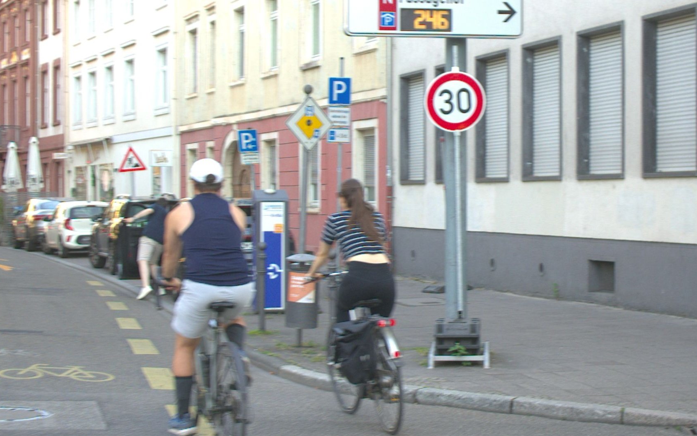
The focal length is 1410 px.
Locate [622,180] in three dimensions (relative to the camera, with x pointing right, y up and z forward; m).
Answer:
(3.67, 0.49, 18.83)

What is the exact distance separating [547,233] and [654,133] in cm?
336

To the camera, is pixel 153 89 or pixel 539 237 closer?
pixel 539 237

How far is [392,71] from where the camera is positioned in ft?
91.2

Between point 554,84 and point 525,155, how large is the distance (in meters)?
1.23

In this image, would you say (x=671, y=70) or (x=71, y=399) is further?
(x=671, y=70)

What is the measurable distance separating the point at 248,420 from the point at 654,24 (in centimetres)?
1194

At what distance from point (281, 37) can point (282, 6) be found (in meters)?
0.76

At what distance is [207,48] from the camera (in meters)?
42.8

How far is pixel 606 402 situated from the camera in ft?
37.1

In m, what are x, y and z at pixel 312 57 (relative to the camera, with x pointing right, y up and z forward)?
(-0.83, 3.66, 32.44)

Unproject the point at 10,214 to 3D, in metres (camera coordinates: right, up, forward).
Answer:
(-11.58, 0.13, 48.31)

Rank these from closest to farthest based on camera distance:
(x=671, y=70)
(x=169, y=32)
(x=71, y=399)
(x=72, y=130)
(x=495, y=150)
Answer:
1. (x=71, y=399)
2. (x=671, y=70)
3. (x=495, y=150)
4. (x=169, y=32)
5. (x=72, y=130)

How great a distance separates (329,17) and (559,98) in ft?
39.6

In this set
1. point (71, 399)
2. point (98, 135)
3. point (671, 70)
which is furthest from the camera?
point (98, 135)

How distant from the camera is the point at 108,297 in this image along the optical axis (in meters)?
22.4

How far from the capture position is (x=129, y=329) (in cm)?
1729

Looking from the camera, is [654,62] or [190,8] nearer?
[654,62]

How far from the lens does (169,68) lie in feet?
152

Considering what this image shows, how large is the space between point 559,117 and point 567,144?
492 mm

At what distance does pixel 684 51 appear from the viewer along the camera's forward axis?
17613 mm

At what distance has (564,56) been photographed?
20870mm

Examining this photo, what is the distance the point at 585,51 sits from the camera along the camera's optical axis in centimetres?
1983
